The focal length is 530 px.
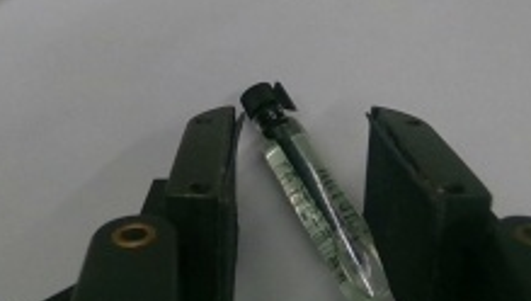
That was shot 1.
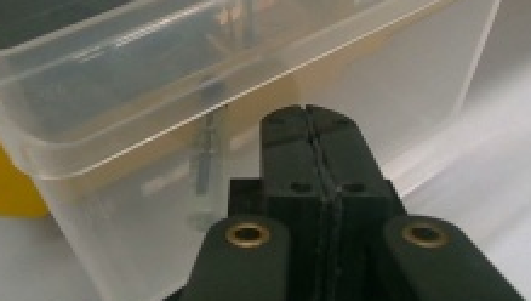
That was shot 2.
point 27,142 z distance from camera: 66mm
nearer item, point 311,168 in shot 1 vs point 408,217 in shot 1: Point 408,217 in shot 1
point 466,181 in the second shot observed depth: 180mm
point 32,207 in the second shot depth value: 154mm
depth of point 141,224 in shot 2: 107mm
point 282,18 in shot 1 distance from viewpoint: 133mm
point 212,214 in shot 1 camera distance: 71mm
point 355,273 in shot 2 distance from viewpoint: 77mm
